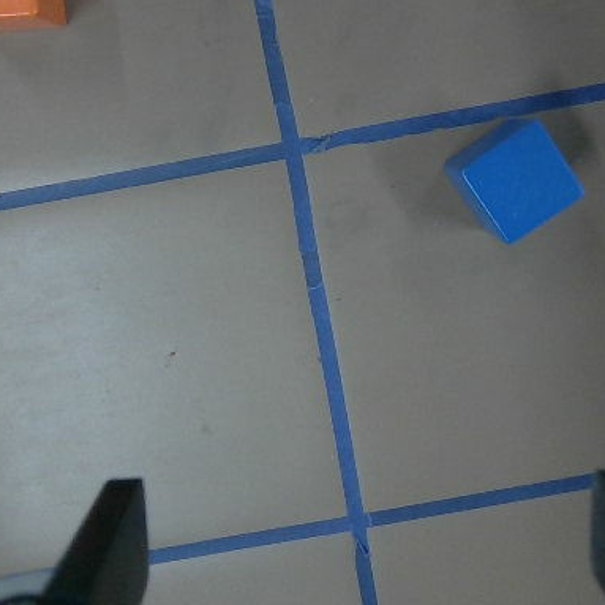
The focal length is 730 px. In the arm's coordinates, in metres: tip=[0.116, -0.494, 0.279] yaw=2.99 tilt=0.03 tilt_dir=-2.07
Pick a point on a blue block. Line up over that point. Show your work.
Blue block: at (512, 177)
Spot straight below the gripper: (326, 284)
Error right in the picture ~ 0.097 m
Error up in the picture ~ 0.063 m
Picture right, in the arm's axes = (cos(yaw), sin(yaw)) = (cos(2.99), sin(2.99)) = (-0.989, 0.151)
Picture up, in the arm's axes = (-sin(yaw), cos(yaw)) = (-0.151, -0.989)
Move = error right * picture right + error up * picture up = 0.097 * (-0.989, 0.151) + 0.063 * (-0.151, -0.989) = (-0.105, -0.048) m
Goal = tip + move = (0.116, -0.494) + (-0.105, -0.048) = (0.011, -0.542) m
Distance to move = sqrt((-0.105)**2 + (-0.048)**2) = 0.115 m
Lined up before the move (within 0.02 m)? 0.115 >= 0.02, so no
